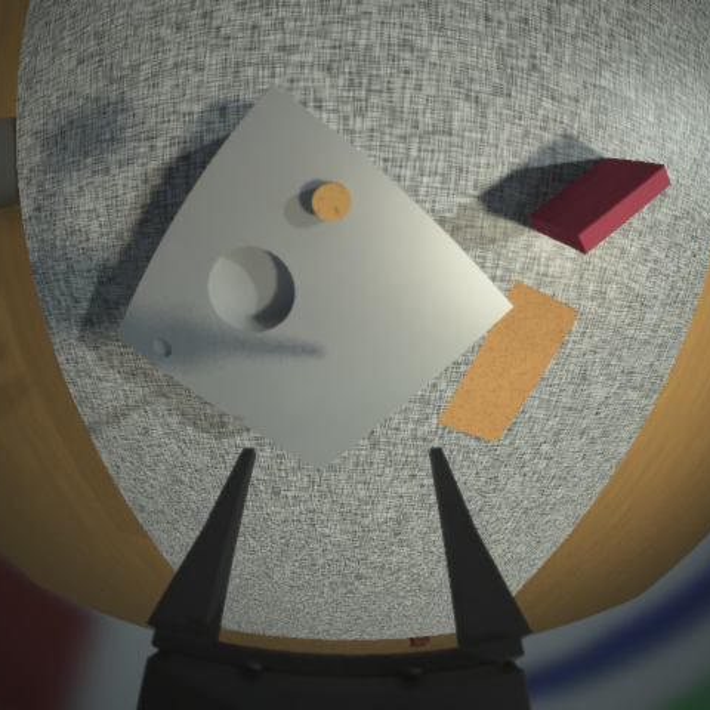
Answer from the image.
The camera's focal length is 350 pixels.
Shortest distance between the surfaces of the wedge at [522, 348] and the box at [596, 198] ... 3.7 cm
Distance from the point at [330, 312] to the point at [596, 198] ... 16.2 cm
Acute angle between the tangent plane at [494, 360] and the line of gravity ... 81 degrees
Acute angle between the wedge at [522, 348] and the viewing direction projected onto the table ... 20 degrees
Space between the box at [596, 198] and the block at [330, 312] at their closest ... 5.1 cm
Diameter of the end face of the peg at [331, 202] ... 1.5 cm
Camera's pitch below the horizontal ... 60 degrees
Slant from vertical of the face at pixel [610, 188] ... 0 degrees
